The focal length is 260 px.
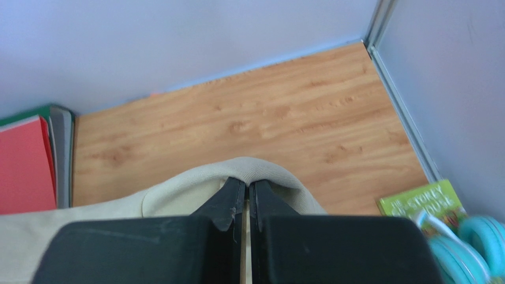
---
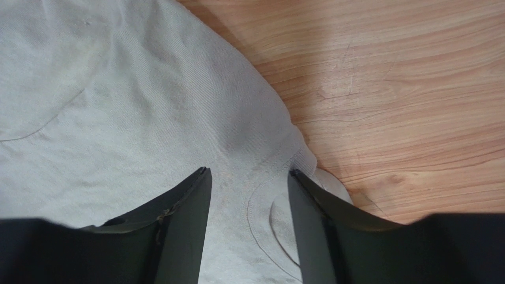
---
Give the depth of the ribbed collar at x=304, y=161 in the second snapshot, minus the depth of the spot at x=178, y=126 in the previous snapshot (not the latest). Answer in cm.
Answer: -47.2
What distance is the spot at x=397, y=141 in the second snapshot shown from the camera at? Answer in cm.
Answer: 15.9
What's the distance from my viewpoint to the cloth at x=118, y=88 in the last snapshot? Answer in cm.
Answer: 16.1
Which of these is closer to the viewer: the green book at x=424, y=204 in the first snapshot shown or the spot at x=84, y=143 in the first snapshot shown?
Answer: green book at x=424, y=204 in the first snapshot shown
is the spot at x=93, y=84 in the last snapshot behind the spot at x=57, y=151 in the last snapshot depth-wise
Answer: no
